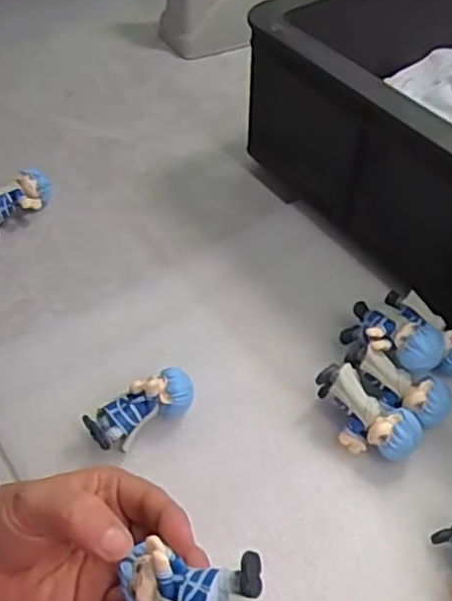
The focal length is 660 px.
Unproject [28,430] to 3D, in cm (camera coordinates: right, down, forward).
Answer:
(-11.6, 7.6, 38.8)

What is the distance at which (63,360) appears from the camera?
0.415 m

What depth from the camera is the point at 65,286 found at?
1.519 feet

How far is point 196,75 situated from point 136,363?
1.153ft

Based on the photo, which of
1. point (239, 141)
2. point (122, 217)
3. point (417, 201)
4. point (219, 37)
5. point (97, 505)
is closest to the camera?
point (97, 505)

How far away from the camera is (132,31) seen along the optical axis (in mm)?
711

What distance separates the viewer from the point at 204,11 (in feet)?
2.123

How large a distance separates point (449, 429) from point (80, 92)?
0.443 meters

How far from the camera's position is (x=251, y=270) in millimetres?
468

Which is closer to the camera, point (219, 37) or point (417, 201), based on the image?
point (417, 201)

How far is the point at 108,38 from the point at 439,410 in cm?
53.1

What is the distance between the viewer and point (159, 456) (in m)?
0.374

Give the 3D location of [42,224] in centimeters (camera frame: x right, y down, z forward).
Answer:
(-14.1, -5.9, 50.8)

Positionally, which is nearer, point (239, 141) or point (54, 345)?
point (54, 345)

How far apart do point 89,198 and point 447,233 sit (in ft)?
0.904

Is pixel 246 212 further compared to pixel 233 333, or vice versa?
pixel 246 212

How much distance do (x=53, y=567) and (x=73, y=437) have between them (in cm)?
8.7

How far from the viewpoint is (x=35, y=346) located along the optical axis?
0.424 meters

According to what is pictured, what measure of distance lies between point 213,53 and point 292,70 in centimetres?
25.0

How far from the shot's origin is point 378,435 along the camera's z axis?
1.177 feet

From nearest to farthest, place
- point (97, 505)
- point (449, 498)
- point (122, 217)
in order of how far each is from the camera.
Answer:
point (97, 505), point (449, 498), point (122, 217)

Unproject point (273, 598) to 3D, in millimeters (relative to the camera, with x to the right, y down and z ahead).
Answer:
(23, 145, 322)

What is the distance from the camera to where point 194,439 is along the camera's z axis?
38.2 centimetres
